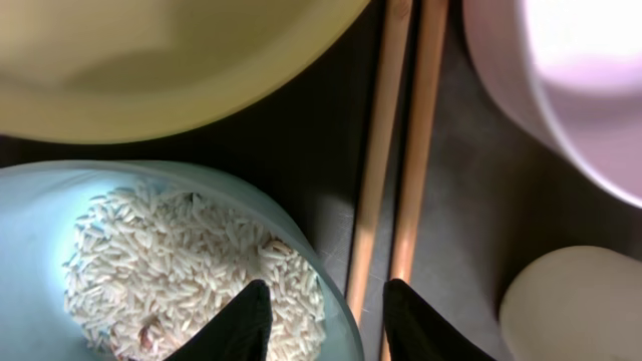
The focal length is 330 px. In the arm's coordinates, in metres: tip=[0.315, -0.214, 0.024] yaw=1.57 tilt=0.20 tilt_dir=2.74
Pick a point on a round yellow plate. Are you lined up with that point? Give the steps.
Round yellow plate: pixel (125, 70)
Spot straight below the gripper: (316, 264)
Gap right in the picture ~ -0.060 m
Gap up in the picture ~ 0.064 m
Picture right, in the arm's axes = (cos(yaw), sin(yaw)) = (cos(1.57), sin(1.57)) = (0.001, 1.000)
Picture up, in the arm's axes = (-sin(yaw), cos(yaw)) = (-1.000, 0.001)
Move = gap right * picture right + gap up * picture up = -0.060 * (0.001, 1.000) + 0.064 * (-1.000, 0.001) = (-0.064, -0.060) m
Goal = tip + move = (0.315, -0.214) + (-0.064, -0.060) = (0.251, -0.274) m
Distance to move = sqrt((-0.064)**2 + (-0.060)**2) = 0.088 m
Lined up (within 0.02 m)? 0.088 >= 0.02, so no
